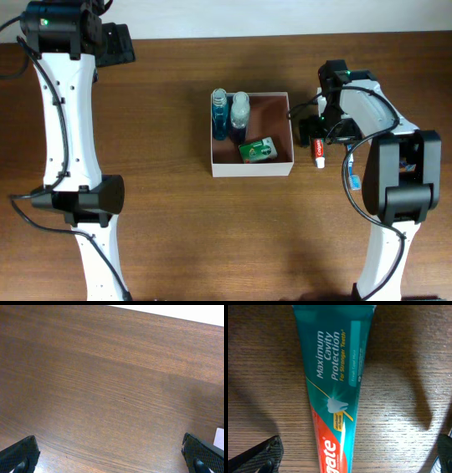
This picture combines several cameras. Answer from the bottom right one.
what in-plane offset gets the end effector aligned with the teal-and-red toothpaste tube @ (333, 384) in the wrist cam view
Report lengths in m. Answer in JSON. Count right and up as positive. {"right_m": -0.010, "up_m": 0.044}
depth from camera for the teal-and-red toothpaste tube @ (333, 384)
Report lengths in m. Answer in JSON. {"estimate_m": 0.069}
